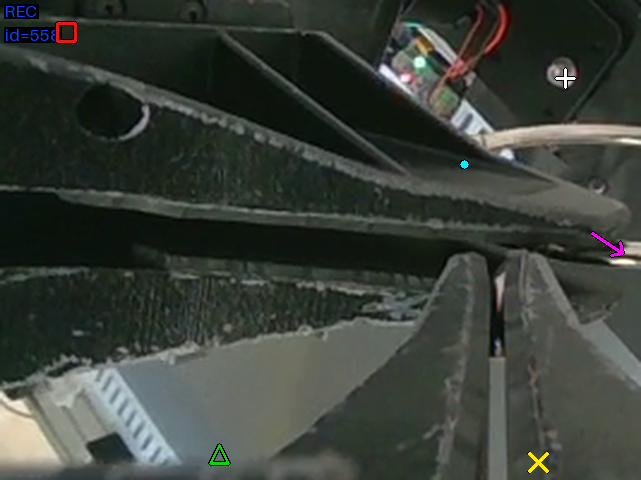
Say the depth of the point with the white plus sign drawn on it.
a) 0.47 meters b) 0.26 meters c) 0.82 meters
a
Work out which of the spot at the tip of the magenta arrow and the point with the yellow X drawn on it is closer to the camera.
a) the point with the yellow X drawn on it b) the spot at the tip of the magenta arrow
a
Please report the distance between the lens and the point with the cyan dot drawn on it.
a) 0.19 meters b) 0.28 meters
a
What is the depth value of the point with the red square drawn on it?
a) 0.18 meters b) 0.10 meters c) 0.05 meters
a
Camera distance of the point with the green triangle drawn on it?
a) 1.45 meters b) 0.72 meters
b
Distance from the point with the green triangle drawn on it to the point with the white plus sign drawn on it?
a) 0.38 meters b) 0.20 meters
a
